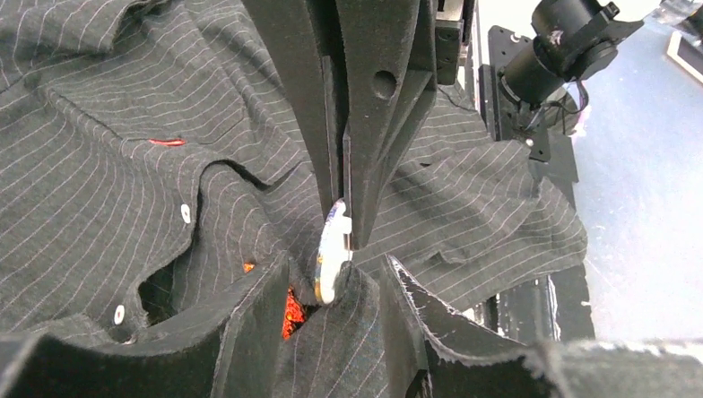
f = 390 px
Q: From the camera's viewpoint, is point (x=30, y=177) closer in than point (x=668, y=206)?
A: yes
Q: Find the depth of point (x=33, y=168). Use centimetres. Number only.
A: 27.2
Q: Camera-to-point (x=315, y=102) range? Use centimetres. Number only.
A: 12.9
Q: Depth reading at point (x=620, y=11)? Use centimetres. Number only.
A: 34.2
Q: Estimate the real-world distance between point (x=196, y=159) and point (x=620, y=11). Use centimetres. Number only.
A: 38.0
Q: Distance of point (x=143, y=125) from the lens? Use centimetres. Number only.
A: 31.1
Q: How far are point (x=668, y=206) and point (x=33, y=168) from each other? Use centimetres. Number only.
A: 67.8
